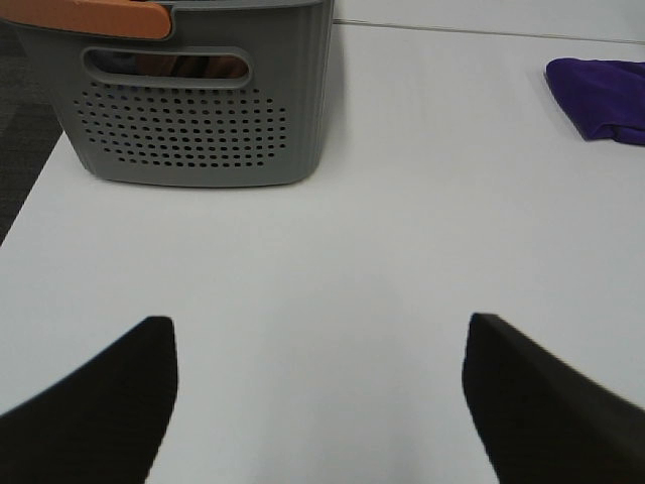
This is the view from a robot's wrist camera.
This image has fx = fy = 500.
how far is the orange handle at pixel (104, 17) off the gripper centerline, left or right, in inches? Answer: 5.4 inches left, more or less.
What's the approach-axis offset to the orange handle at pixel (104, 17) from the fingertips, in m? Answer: The orange handle at pixel (104, 17) is 0.256 metres ahead.
